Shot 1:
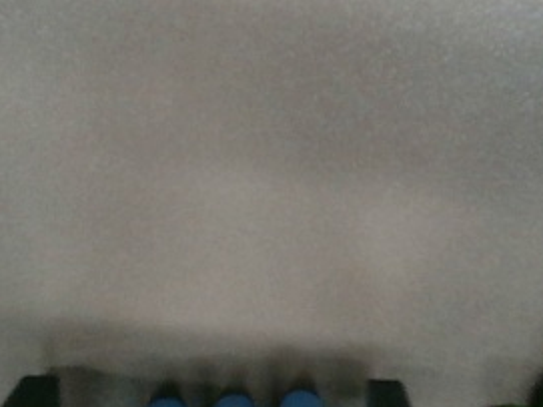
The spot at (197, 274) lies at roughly 6 inches from the camera.
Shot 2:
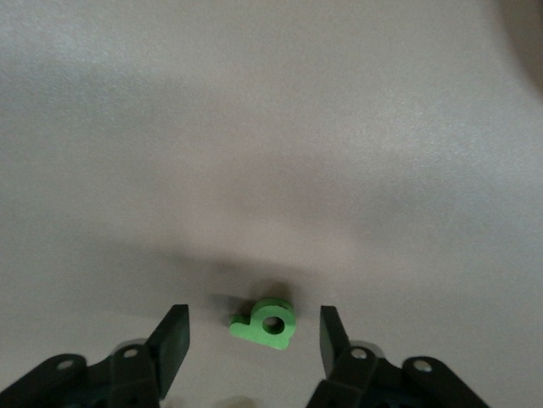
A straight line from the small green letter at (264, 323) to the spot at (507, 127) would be 6 inches long.
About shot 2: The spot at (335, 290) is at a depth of 7 inches.
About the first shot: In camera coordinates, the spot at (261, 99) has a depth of 6 inches.
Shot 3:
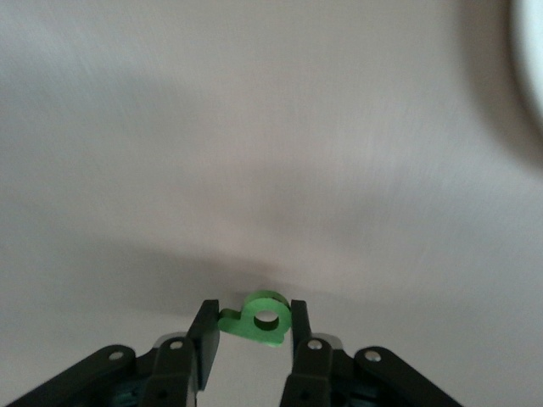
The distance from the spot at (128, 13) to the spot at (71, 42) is 1 inch.
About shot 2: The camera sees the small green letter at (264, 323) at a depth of 7 inches.
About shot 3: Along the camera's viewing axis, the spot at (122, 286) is 7 inches out.
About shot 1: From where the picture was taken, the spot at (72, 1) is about 5 inches away.
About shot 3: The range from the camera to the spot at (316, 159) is 6 inches.
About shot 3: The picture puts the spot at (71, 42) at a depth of 6 inches.
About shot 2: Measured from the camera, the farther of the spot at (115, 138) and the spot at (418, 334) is the spot at (418, 334).
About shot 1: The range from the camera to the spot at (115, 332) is 6 inches.
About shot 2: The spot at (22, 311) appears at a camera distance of 7 inches.
